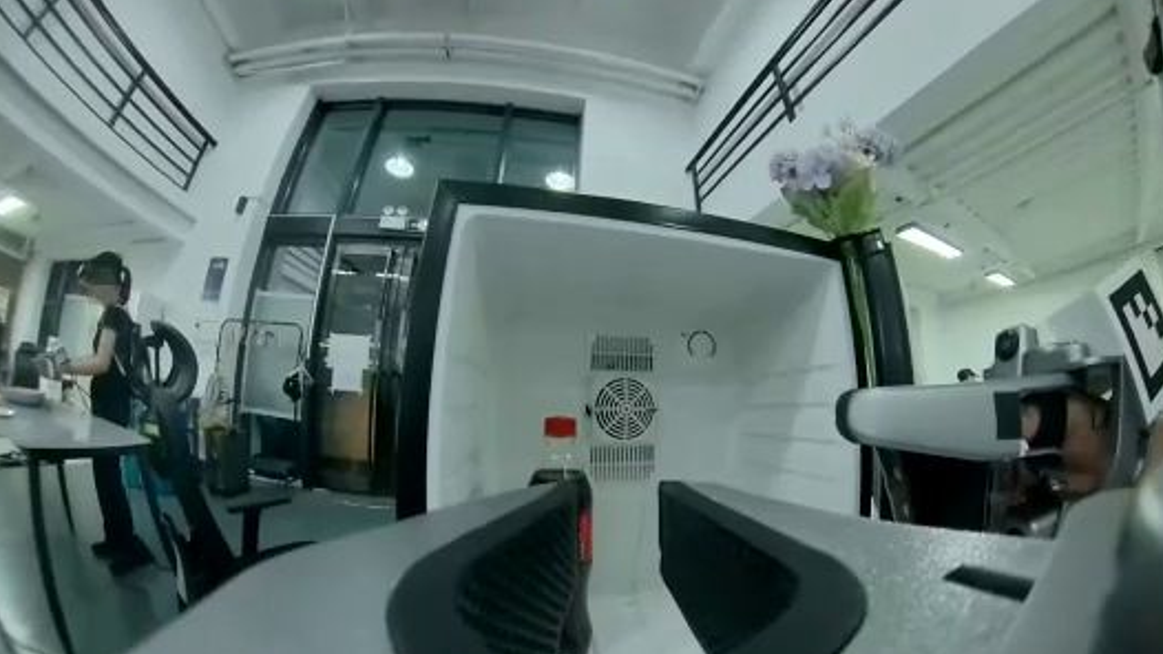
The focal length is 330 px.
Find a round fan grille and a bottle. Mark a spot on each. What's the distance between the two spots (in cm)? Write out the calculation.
Round fan grille: at (624, 409), depth: about 43.4 cm
Bottle: at (562, 429), depth: about 29.1 cm
Gap across the image: about 5.8 cm
Depth gap = 43.4 - 29.1 = 14.3 cm
Distance = sqrt(gap across the image^2 + depth gap^2) = sqrt(5.8^2 + 14.3^2) = 15.4 cm
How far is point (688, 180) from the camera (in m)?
3.458
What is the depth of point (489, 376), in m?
0.390
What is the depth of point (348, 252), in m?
2.819
